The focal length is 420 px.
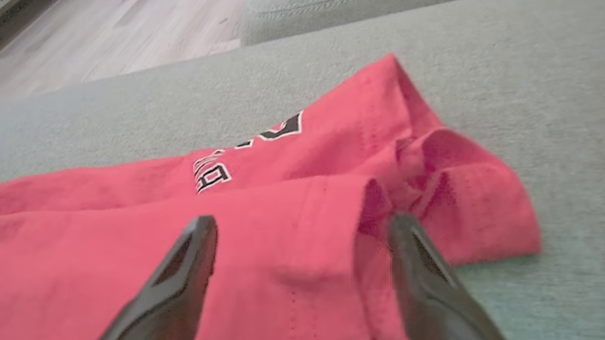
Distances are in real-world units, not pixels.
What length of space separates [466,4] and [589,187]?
0.187 meters

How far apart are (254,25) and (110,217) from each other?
400 mm

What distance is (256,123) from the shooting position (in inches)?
9.73

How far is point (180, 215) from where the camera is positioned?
0.471 feet

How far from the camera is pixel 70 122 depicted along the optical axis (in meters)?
0.344

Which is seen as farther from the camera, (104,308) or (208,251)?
(104,308)

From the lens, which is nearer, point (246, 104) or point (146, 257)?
point (146, 257)

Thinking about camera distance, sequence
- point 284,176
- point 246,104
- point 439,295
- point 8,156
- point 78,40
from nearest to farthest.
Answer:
1. point 439,295
2. point 284,176
3. point 246,104
4. point 8,156
5. point 78,40

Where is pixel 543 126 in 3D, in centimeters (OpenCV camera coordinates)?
(10.2, -1.8, 18.1)

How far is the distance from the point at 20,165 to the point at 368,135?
0.282 metres

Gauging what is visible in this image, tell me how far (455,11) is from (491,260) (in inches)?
8.09

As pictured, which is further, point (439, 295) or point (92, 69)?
point (92, 69)

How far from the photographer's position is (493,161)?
0.151 metres

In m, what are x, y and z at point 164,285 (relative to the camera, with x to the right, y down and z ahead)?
(-0.027, 0.023, 0.081)

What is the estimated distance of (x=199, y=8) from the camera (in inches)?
59.92

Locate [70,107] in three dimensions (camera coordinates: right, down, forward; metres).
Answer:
(-0.208, -0.056, 0.377)

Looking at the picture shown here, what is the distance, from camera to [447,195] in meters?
0.148

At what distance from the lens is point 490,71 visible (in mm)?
220

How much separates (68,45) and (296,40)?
1703mm

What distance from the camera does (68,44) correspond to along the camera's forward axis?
1716 millimetres

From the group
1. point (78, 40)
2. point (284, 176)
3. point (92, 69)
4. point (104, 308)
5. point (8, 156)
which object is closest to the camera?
point (104, 308)

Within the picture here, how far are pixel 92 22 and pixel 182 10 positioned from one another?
1.693 feet

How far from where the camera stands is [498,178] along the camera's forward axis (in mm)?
145
